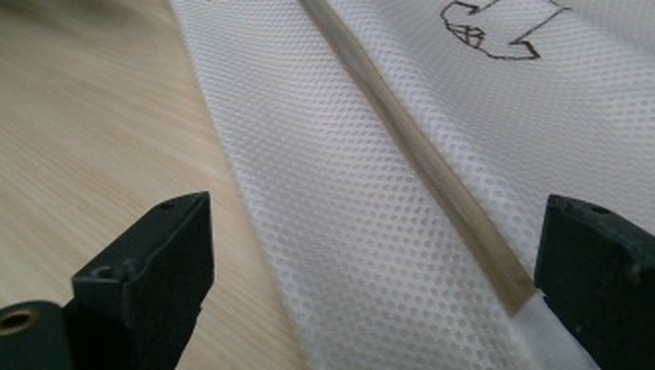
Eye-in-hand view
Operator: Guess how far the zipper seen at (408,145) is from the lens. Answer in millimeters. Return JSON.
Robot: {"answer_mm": 160}
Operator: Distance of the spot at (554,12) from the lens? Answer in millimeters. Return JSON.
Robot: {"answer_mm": 207}
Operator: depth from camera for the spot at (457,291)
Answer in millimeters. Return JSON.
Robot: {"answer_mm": 120}
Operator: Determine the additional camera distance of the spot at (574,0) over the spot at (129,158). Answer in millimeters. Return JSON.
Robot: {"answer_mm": 37}
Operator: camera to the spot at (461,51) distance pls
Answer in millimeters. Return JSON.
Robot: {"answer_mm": 200}
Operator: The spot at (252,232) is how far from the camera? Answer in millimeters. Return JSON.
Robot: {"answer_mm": 160}
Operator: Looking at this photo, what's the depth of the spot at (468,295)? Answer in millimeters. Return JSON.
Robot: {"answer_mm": 113}
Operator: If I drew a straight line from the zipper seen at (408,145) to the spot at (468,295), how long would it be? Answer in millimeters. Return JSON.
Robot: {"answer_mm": 65}
